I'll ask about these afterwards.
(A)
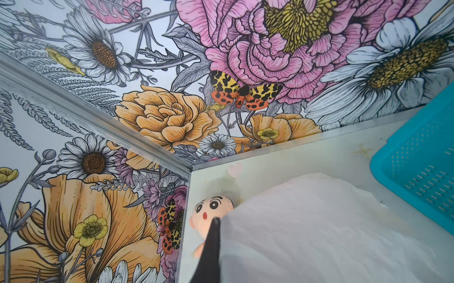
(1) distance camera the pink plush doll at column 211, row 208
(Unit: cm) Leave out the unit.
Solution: 40.9
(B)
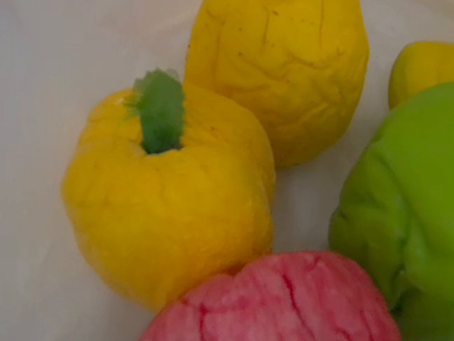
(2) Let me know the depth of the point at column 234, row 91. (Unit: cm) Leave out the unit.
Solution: 14.9
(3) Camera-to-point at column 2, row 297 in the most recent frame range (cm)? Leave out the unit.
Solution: 16.0
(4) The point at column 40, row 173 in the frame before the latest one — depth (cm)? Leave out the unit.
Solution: 31.0
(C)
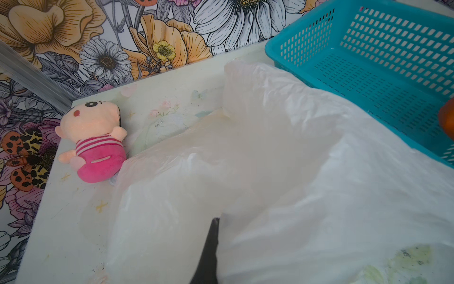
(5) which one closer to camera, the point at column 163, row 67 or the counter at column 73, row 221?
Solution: counter at column 73, row 221
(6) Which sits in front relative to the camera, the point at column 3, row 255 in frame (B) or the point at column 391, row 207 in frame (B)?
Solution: point at column 391, row 207 in frame (B)
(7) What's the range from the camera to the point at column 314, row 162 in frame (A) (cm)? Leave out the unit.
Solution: 41.8
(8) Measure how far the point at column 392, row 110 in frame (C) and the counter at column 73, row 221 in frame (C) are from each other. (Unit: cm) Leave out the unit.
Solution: 68.1
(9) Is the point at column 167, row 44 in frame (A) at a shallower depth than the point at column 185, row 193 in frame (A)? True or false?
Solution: true
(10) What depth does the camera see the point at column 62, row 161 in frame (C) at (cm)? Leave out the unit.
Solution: 31.5
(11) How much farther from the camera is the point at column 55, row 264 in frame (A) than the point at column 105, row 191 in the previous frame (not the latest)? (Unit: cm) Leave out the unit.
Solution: 17.1
